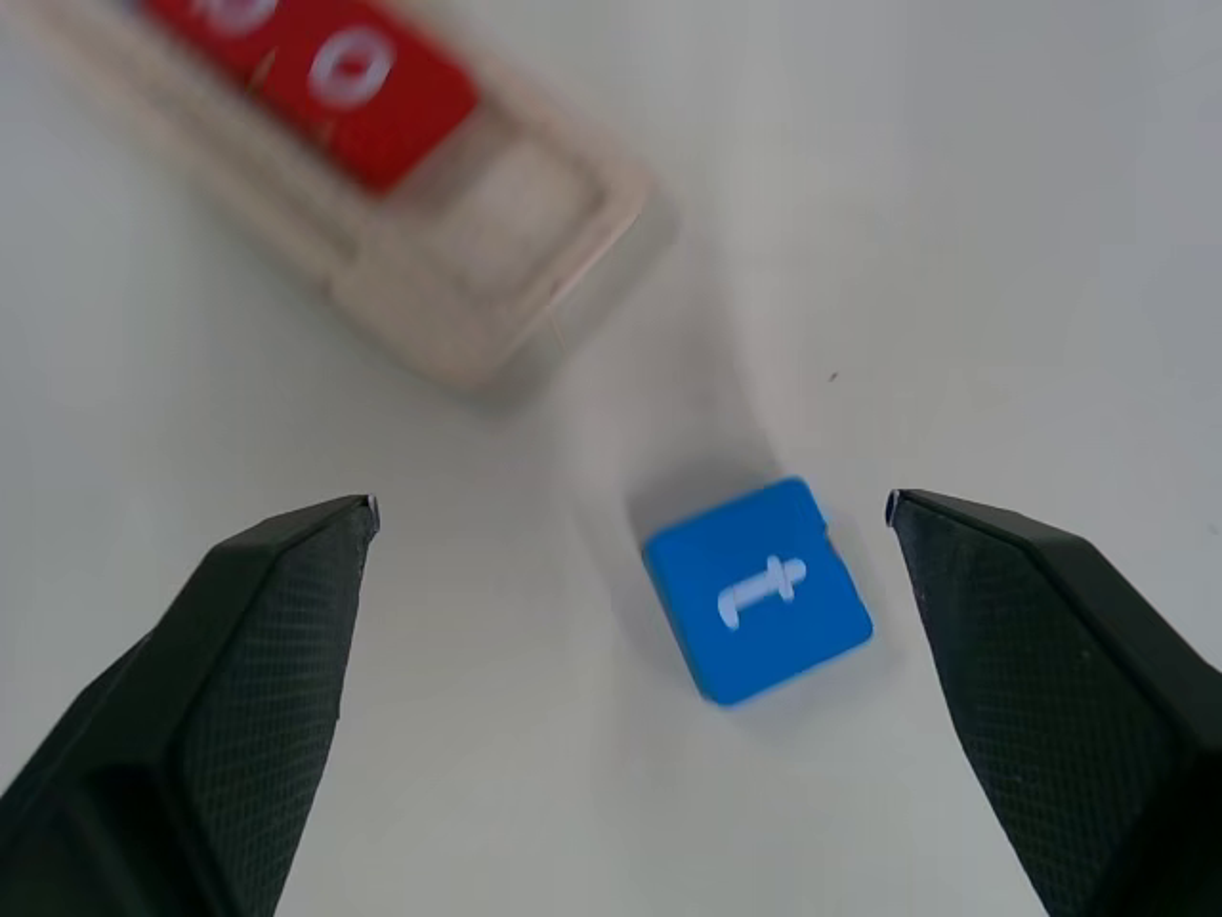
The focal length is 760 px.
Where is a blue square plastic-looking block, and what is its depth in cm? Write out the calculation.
Position in the image: (757, 591)
Edges: (718, 509), (794, 674)
Apparent span = sqrt((794 - 718)^2 + (674 - 509)^2) = 182 px
True span ≈ 3.1 cm
Depth = focal length * true span / apparent span = 760 * 3.1 / 182 = 12.9 cm
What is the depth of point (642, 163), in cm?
15.4
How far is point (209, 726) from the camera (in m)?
0.060
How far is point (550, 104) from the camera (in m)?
0.151
